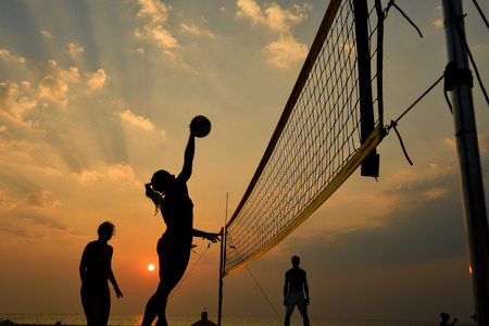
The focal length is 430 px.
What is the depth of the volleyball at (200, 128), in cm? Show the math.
Opposite edges: (200, 114), (200, 138)
Physical span ≈ 23.0 cm
Apparent span = 138 − 114 = 24 px
Distance = focal length × physical span / apparent span = 430 × 23.0 / 24 = 412.1 cm
